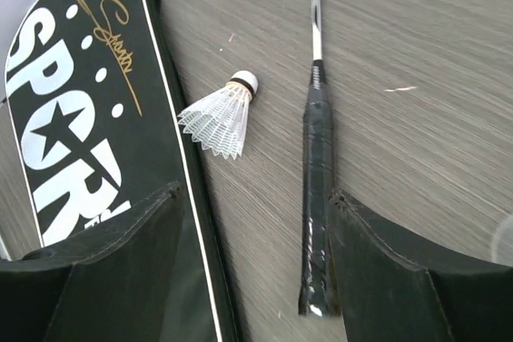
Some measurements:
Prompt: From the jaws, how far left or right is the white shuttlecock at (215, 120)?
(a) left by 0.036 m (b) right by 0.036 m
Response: a

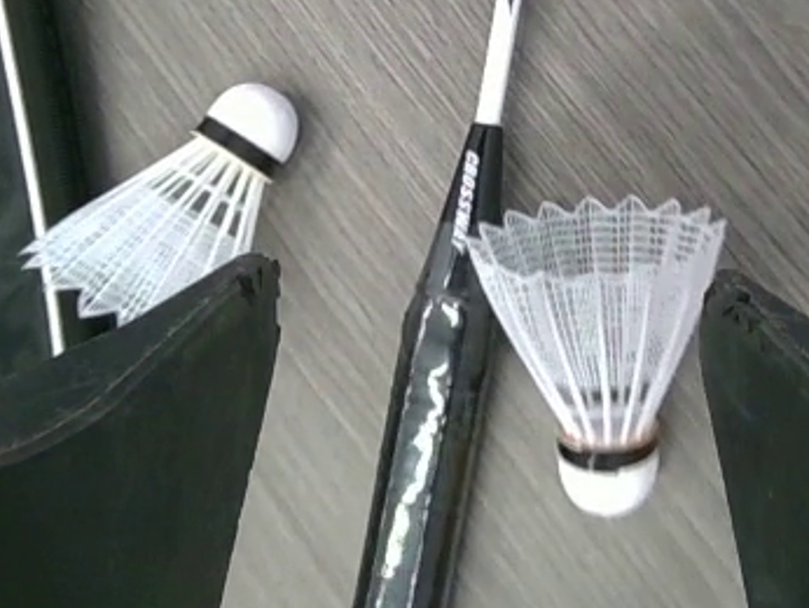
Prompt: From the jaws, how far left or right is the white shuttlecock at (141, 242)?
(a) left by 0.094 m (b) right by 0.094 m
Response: a

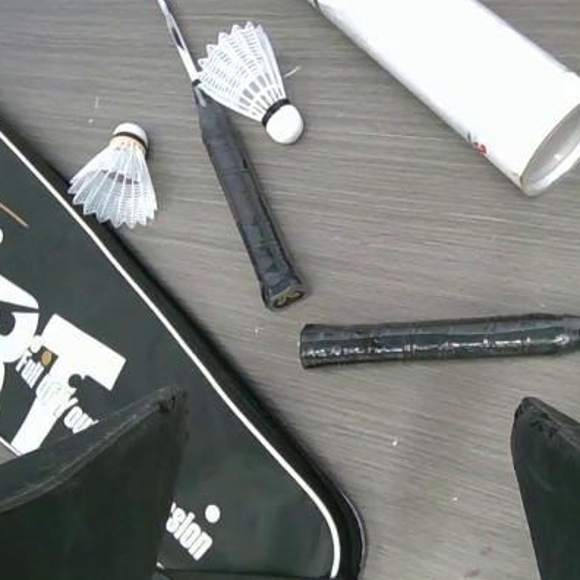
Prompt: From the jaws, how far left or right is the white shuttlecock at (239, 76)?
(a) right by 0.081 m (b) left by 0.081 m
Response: b

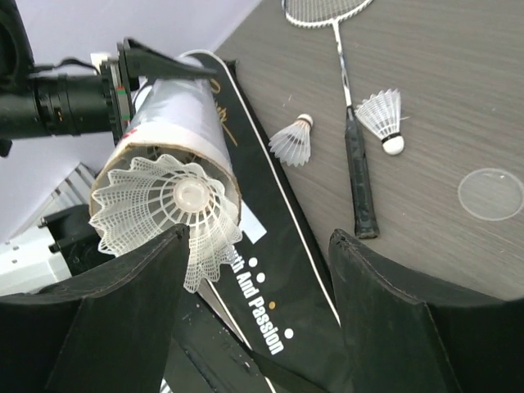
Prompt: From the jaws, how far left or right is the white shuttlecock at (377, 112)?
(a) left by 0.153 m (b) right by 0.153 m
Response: b

